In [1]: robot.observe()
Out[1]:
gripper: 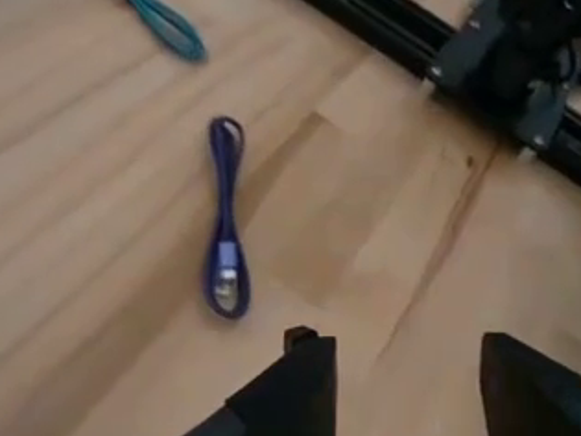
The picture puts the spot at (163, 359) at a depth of 32.9 cm.
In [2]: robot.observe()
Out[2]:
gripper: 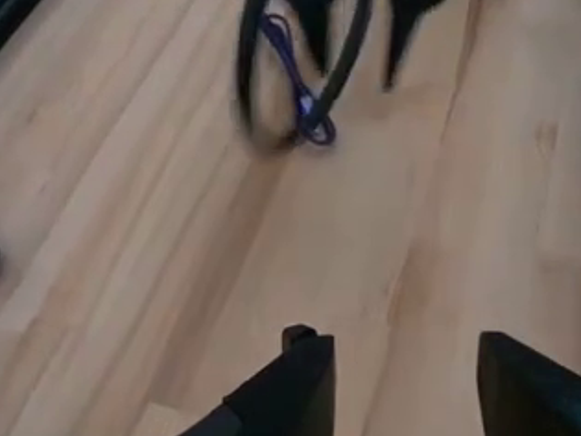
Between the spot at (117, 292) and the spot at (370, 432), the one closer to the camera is the spot at (370, 432).
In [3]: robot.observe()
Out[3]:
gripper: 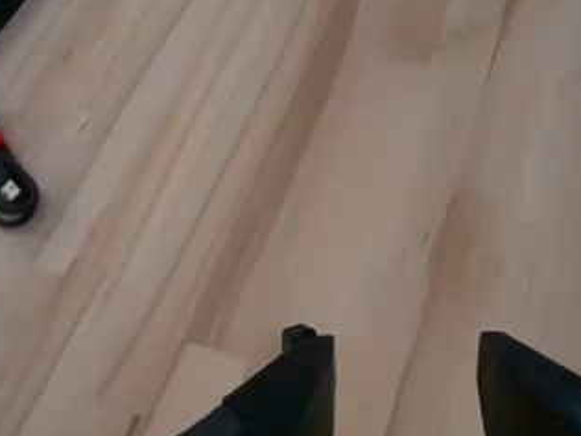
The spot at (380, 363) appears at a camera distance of 36.6 cm.
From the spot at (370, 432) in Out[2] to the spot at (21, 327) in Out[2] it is 23.9 cm.
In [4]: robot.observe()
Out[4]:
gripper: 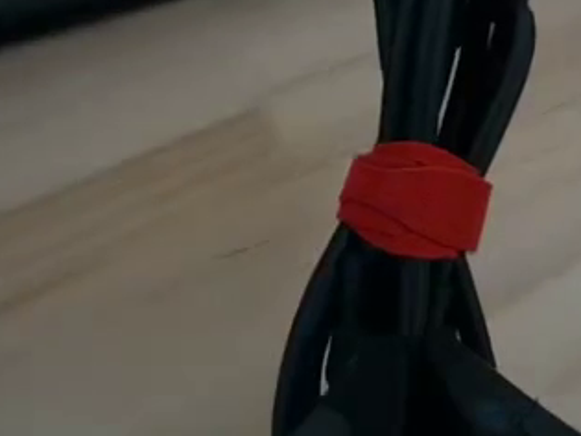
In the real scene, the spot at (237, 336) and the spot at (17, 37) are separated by 9.4 cm, point to point.
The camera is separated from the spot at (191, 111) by 16.9 cm.
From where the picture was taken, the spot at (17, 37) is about 16.3 cm away.
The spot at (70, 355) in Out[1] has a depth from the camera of 31.8 cm.
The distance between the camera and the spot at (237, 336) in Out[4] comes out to 16.0 cm.
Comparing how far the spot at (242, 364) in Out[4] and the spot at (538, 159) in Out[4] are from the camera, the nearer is the spot at (242, 364) in Out[4].
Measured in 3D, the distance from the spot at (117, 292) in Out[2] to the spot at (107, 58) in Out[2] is 22.9 cm.
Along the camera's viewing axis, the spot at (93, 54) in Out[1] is 45.0 cm out.
